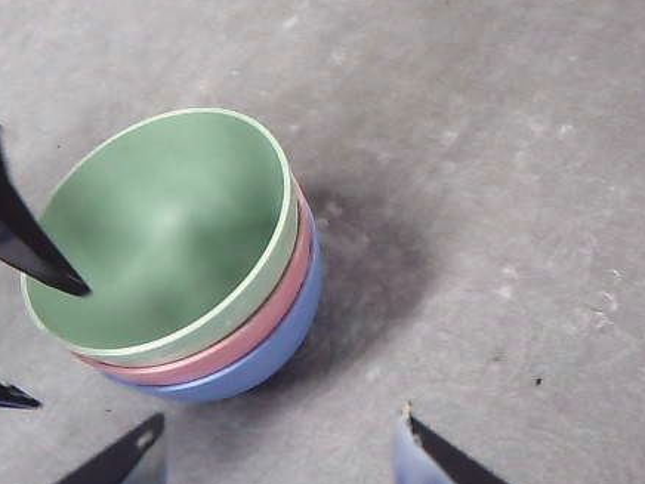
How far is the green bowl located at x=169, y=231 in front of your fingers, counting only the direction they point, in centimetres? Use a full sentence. Along the gripper's pointing direction, the green bowl located at x=169, y=231 lies ahead of the fingertips by 28.2 centimetres.
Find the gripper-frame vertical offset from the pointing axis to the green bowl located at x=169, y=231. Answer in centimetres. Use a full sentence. For the arm to point straight at the green bowl located at x=169, y=231, its up/down shift in the gripper frame is 3.6 centimetres down.
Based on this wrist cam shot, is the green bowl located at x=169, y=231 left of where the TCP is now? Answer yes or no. Yes.
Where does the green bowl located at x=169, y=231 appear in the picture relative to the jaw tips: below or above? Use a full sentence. In the picture, the green bowl located at x=169, y=231 is above the jaw tips.
